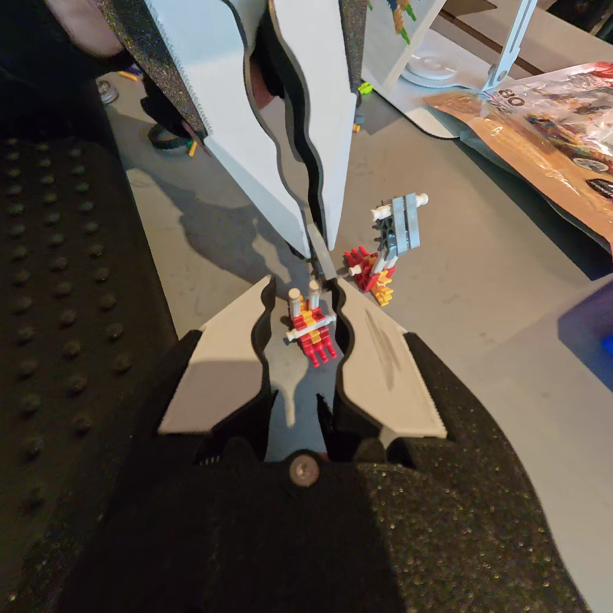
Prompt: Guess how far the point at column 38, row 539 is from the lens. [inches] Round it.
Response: Looks like 4 in.

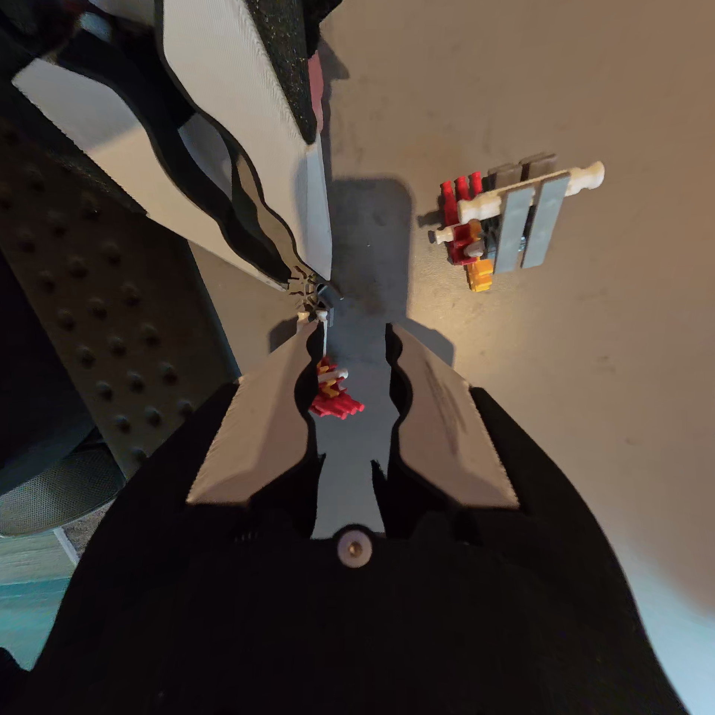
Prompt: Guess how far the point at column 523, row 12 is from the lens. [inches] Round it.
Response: Looks like 5 in.

